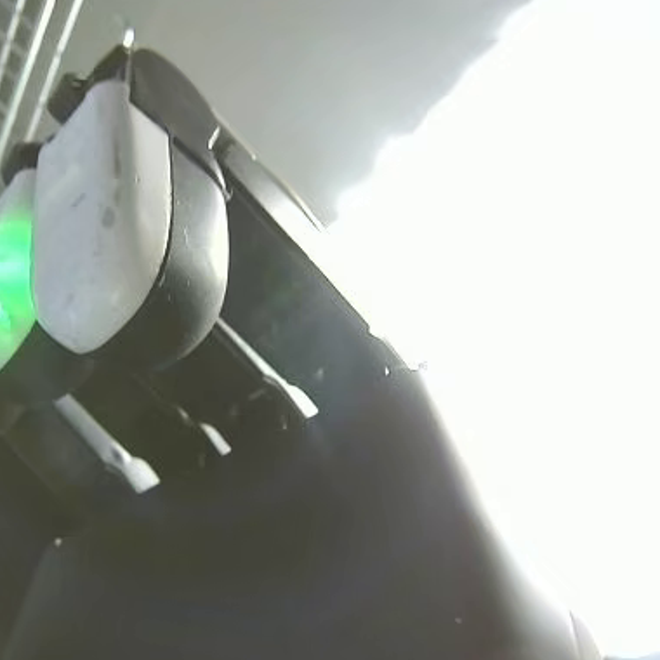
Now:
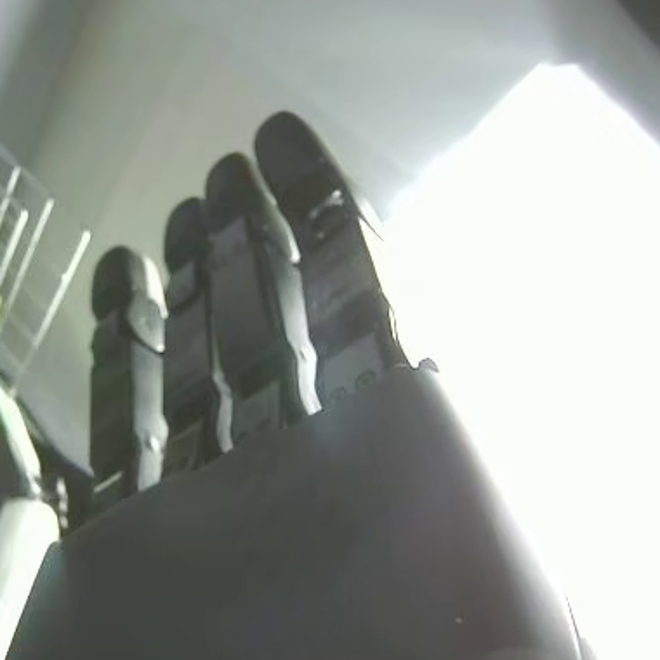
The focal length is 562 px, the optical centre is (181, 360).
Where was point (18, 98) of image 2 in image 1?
out of view
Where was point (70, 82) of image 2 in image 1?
out of view
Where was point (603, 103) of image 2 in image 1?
out of view
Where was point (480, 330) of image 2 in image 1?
[578, 195]
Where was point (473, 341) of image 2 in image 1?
[568, 208]
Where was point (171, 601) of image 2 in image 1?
on the gripper
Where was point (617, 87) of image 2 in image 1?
out of view
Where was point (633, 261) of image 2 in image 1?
out of view
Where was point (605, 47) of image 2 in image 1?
out of view
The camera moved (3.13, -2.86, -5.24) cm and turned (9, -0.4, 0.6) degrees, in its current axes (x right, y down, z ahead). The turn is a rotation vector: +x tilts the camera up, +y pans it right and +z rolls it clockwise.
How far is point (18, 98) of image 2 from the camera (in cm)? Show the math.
In image 1: out of view, so can't triangulate
Estimated depth ≈ 41.8 cm
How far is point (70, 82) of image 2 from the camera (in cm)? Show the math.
In image 1: out of view, so can't triangulate
Estimated depth ≈ 44.2 cm
